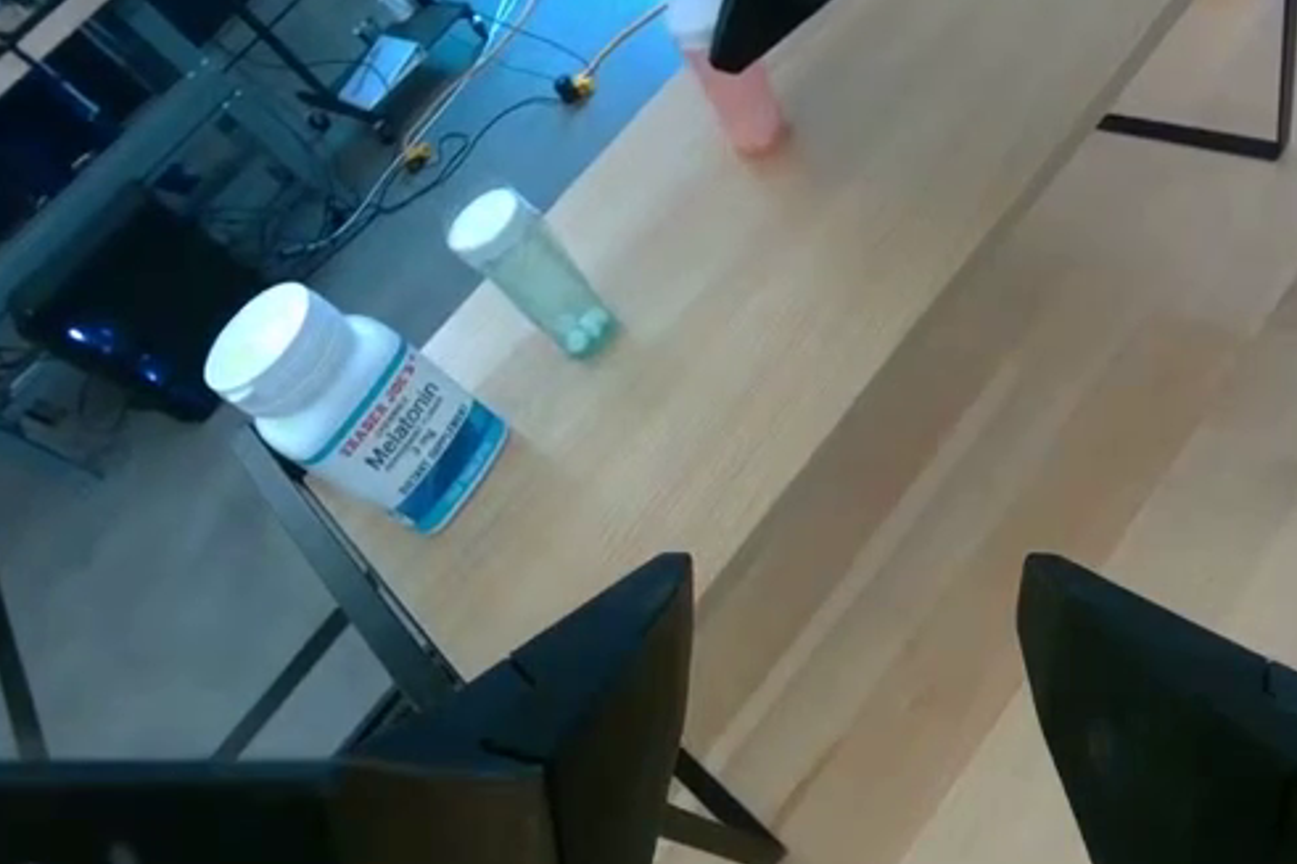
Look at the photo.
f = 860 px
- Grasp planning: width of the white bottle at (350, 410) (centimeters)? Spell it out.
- Five centimetres
